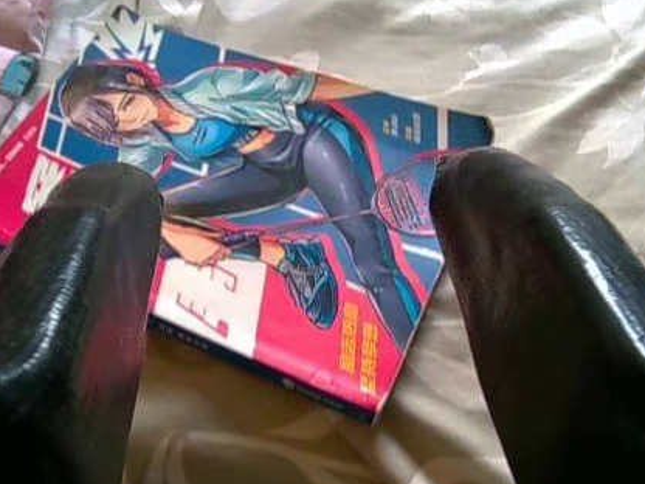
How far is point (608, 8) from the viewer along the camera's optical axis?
14.38 inches

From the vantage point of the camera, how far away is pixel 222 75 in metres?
0.315

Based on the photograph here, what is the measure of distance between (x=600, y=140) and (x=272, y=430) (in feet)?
0.691

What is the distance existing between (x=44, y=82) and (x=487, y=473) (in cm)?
27.9

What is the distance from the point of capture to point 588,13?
0.363m

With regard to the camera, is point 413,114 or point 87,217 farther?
point 413,114

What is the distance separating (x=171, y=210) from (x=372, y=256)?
0.292ft

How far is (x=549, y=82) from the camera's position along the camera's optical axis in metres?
0.332

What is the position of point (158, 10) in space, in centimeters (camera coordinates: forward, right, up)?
(36.1, -9.5, 13.4)

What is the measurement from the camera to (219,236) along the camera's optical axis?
0.260 meters

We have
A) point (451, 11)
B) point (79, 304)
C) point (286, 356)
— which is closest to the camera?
point (79, 304)

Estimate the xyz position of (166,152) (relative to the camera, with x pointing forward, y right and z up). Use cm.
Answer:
(28.7, -7.3, 4.1)

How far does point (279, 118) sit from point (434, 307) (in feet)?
0.383

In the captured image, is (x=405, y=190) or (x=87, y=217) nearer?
(x=87, y=217)

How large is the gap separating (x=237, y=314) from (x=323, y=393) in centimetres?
4.5

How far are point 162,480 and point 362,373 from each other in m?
0.098

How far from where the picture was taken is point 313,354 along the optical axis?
0.766 feet

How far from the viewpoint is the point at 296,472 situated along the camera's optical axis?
24.0 cm

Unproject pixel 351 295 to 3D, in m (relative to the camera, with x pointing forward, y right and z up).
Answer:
(0.248, 0.011, -0.022)

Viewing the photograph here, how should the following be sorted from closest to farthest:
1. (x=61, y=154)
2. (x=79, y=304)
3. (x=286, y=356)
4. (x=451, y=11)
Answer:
(x=79, y=304), (x=286, y=356), (x=61, y=154), (x=451, y=11)

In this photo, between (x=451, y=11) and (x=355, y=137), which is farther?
(x=451, y=11)

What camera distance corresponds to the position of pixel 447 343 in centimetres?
25.1

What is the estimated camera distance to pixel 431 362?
0.809 ft
